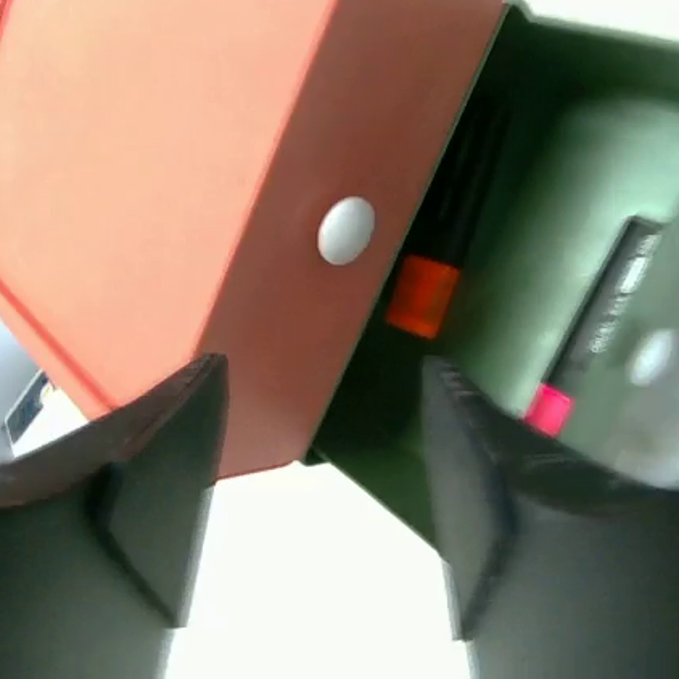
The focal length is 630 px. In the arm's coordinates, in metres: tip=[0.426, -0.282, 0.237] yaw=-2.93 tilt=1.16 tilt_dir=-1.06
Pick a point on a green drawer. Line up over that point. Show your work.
Green drawer: pixel (631, 124)
Spot straight below the gripper: (515, 391)
Error right in the picture ~ 0.053 m
Error up in the picture ~ 0.101 m
Picture right, in the arm's axes = (cos(yaw), sin(yaw)) = (cos(-2.93), sin(-2.93)) = (-0.978, -0.210)
Picture up, in the arm's axes = (-sin(yaw), cos(yaw)) = (0.210, -0.978)
Move = error right * picture right + error up * picture up = 0.053 * (-0.978, -0.210) + 0.101 * (0.210, -0.978) = (-0.031, -0.110) m
Goal = tip + move = (0.426, -0.282) + (-0.031, -0.110) = (0.395, -0.392) m
Distance to move = sqrt((-0.031)**2 + (-0.110)**2) = 0.114 m
Lined up before moving (within 0.02 m)? 0.114 >= 0.02, so no
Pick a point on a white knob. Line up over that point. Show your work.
White knob: pixel (348, 224)
Spot straight below the gripper: (515, 391)
Error right in the picture ~ -0.010 m
Error up in the picture ~ 0.044 m
Picture right, in the arm's axes = (cos(yaw), sin(yaw)) = (cos(-2.93), sin(-2.93)) = (-0.978, -0.210)
Picture up, in the arm's axes = (-sin(yaw), cos(yaw)) = (0.210, -0.978)
Move = error right * picture right + error up * picture up = -0.010 * (-0.978, -0.210) + 0.044 * (0.210, -0.978) = (0.019, -0.041) m
Goal = tip + move = (0.426, -0.282) + (0.019, -0.041) = (0.445, -0.323) m
Distance to move = sqrt(0.019**2 + (-0.041)**2) = 0.045 m
Lined up before moving (within 0.02 m)? 0.045 >= 0.02, so no
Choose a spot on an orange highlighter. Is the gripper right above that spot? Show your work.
Orange highlighter: pixel (441, 237)
Spot straight below the gripper: (515, 391)
Error right in the picture ~ -0.025 m
Error up in the picture ~ 0.066 m
Picture right, in the arm's axes = (cos(yaw), sin(yaw)) = (cos(-2.93), sin(-2.93)) = (-0.978, -0.210)
Picture up, in the arm's axes = (-sin(yaw), cos(yaw)) = (0.210, -0.978)
Move = error right * picture right + error up * picture up = -0.025 * (-0.978, -0.210) + 0.066 * (0.210, -0.978) = (0.038, -0.059) m
Goal = tip + move = (0.426, -0.282) + (0.038, -0.059) = (0.464, -0.341) m
Distance to move = sqrt(0.038**2 + (-0.059)**2) = 0.070 m
Lined up (within 0.02 m)? 0.070 >= 0.02, so no
